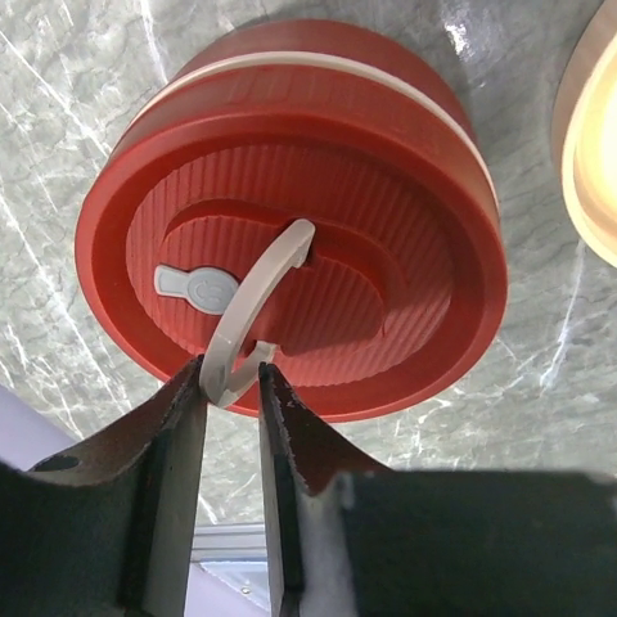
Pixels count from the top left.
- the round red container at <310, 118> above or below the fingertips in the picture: above
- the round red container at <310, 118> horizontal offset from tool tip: right by 1.7 centimeters
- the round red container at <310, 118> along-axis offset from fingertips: 1.1 centimeters
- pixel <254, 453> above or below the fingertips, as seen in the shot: below
